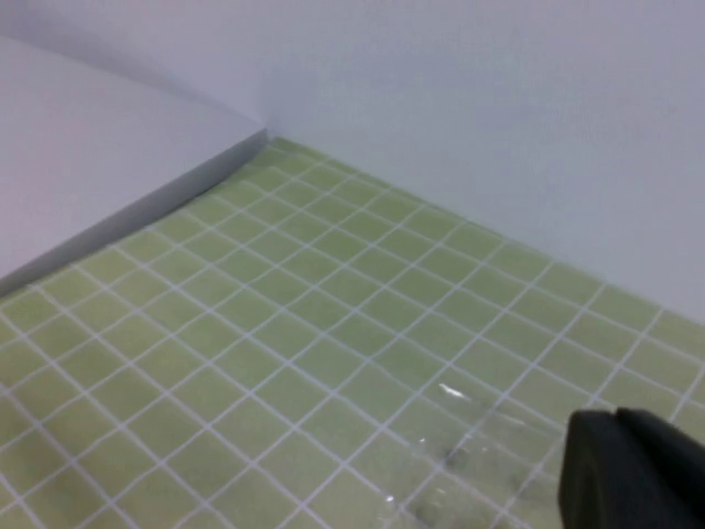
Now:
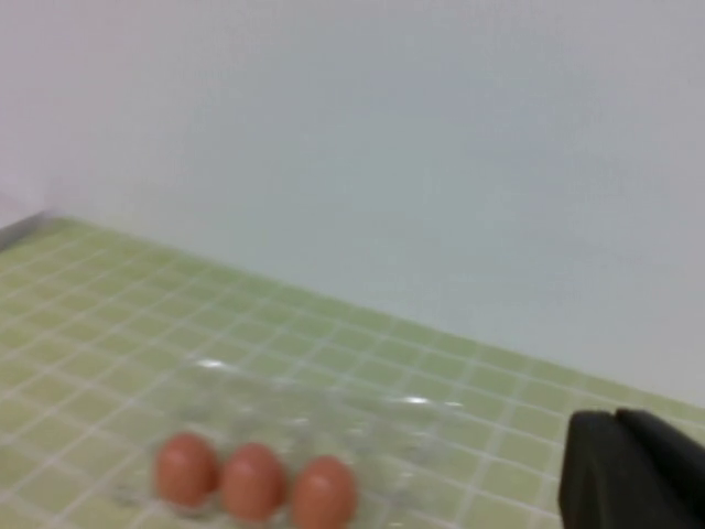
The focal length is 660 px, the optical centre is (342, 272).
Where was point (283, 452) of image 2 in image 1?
out of view
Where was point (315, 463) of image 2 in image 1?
out of view
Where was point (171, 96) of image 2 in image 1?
[428, 29]
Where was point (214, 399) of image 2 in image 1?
[461, 466]
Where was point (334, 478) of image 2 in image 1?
out of view
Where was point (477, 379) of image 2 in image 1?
out of view
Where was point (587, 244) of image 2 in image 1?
out of view
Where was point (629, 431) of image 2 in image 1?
on the gripper
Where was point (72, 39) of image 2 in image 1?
out of view
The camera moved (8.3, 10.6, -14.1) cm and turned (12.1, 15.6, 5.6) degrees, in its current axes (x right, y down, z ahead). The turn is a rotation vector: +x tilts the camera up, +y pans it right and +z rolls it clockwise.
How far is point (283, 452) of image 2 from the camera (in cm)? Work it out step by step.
In image 1: out of view, so can't triangulate
Estimated depth ~ 49.3 cm
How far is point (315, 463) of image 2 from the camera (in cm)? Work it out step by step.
In image 1: out of view, so can't triangulate
Estimated depth ~ 42.4 cm
